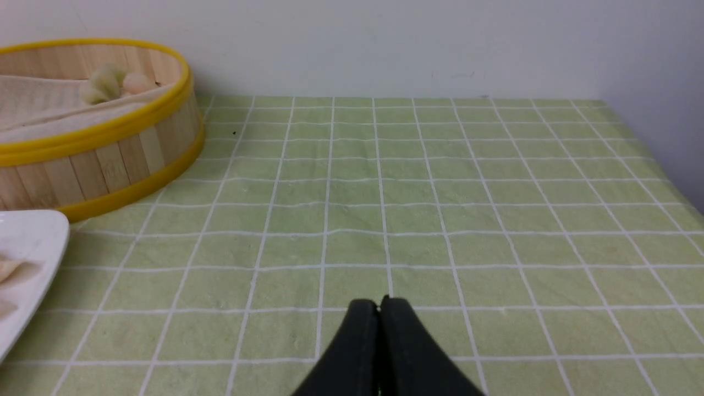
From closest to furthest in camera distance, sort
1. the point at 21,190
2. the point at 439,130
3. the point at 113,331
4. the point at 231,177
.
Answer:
the point at 113,331
the point at 21,190
the point at 231,177
the point at 439,130

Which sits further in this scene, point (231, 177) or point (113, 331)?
point (231, 177)

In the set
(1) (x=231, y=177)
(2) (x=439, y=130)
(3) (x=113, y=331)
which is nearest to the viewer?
(3) (x=113, y=331)

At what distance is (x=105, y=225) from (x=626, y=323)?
0.39 meters

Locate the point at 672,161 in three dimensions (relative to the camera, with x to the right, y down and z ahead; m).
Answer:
(0.417, -0.061, 0.674)

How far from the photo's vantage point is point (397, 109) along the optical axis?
59.1cm

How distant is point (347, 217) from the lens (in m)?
0.41

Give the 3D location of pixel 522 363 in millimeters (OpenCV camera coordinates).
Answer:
(95, 92, 296)

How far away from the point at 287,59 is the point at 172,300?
35.1 cm

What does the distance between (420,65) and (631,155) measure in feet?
0.82

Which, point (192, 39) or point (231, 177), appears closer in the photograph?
point (231, 177)

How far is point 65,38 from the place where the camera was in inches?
21.93

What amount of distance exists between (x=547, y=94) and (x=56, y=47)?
0.57 meters

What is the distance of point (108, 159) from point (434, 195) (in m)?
0.27

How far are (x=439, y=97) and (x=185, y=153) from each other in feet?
1.03

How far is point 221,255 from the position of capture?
37.1 cm

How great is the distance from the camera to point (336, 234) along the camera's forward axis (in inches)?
15.53

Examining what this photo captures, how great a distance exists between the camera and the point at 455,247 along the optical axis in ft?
1.25

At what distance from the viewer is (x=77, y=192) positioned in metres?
0.40

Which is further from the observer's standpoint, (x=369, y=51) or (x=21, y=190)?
(x=369, y=51)

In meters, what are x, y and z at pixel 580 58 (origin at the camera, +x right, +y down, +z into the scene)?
(0.256, -0.174, 0.589)

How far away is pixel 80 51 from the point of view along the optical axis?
0.56m

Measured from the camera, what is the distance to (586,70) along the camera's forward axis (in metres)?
0.60
